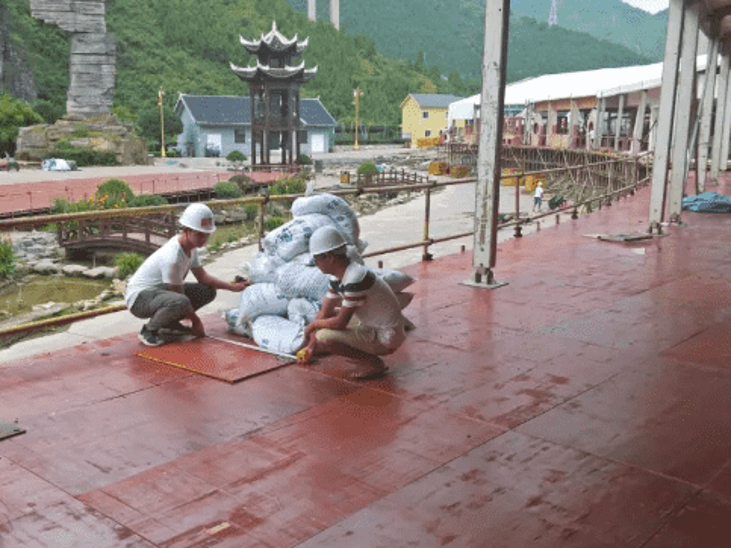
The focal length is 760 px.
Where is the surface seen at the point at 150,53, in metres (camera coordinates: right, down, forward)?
(-21.28, -21.79, 74.50)

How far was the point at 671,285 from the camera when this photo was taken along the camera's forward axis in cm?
704

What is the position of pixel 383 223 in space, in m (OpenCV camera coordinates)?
(0.68, -1.92, 28.66)

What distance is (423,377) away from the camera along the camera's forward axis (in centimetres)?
431

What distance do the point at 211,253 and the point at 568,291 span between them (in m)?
16.3

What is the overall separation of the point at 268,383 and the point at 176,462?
107 cm

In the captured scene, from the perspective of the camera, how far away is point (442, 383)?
4.21 metres

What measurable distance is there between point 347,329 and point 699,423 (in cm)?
182

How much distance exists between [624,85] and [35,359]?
98.2 ft

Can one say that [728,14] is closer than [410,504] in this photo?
No

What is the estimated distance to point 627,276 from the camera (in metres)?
7.43

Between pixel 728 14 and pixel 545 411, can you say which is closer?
pixel 545 411

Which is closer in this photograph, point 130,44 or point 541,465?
point 541,465

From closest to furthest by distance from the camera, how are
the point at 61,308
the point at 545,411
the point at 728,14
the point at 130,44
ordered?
the point at 545,411
the point at 728,14
the point at 61,308
the point at 130,44

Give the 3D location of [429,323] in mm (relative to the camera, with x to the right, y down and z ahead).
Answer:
(463, 359, 5533)

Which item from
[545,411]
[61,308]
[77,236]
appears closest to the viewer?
[545,411]

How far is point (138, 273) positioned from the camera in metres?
4.81

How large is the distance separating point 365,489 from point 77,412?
5.26ft

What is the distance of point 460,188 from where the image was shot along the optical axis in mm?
40506

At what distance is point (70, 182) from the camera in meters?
32.0

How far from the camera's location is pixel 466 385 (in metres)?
4.19

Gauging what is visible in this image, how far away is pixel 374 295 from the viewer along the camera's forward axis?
4.05 m

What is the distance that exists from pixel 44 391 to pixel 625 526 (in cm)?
292
